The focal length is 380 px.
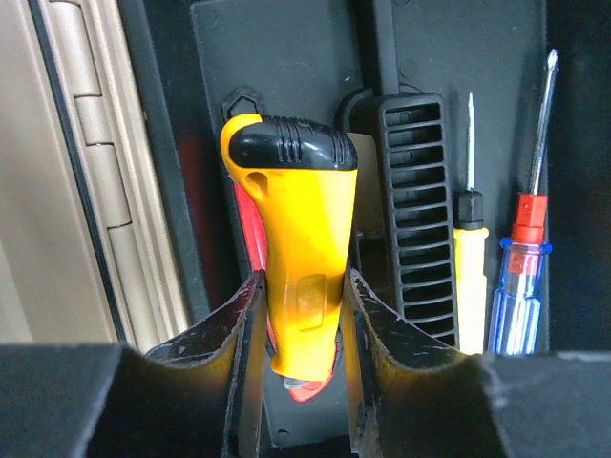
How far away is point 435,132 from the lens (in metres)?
0.14

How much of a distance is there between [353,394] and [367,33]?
152mm

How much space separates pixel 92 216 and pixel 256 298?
75 mm

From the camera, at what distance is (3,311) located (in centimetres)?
13.2

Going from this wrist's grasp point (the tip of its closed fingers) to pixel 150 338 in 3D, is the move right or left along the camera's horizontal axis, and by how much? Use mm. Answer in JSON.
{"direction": "left", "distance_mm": 65}

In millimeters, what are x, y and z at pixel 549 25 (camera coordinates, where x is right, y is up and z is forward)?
(115, 99, 178)

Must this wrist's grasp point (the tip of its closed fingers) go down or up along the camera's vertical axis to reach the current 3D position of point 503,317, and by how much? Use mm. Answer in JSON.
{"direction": "down", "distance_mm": 27}

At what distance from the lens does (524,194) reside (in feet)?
0.62

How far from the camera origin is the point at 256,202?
11.4 cm

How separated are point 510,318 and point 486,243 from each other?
4.1cm

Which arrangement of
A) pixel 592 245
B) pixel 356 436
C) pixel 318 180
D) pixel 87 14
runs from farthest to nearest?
1. pixel 592 245
2. pixel 87 14
3. pixel 318 180
4. pixel 356 436

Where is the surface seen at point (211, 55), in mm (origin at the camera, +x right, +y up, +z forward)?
(-49, 85, 181)

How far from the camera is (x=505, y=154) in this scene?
19.4cm

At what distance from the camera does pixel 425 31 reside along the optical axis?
0.18 meters

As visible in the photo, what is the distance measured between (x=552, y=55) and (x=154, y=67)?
17.9 cm

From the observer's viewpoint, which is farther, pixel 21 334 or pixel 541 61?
pixel 541 61

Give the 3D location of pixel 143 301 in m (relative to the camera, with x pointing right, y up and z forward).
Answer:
(-0.068, -0.029, 0.151)

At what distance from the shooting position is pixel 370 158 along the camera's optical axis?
16.1cm

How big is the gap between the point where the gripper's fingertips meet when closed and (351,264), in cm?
4.2

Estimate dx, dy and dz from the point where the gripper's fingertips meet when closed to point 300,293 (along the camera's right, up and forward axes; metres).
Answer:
(-0.002, -0.002, -0.019)

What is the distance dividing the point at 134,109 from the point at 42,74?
29 millimetres

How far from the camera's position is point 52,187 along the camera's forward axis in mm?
131

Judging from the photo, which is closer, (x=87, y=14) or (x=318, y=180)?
(x=318, y=180)

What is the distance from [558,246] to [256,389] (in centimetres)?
17.5

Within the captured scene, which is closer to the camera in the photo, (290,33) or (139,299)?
(139,299)

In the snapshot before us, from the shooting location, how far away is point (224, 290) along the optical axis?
0.562ft

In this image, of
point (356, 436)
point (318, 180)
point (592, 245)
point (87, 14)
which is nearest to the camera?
point (356, 436)
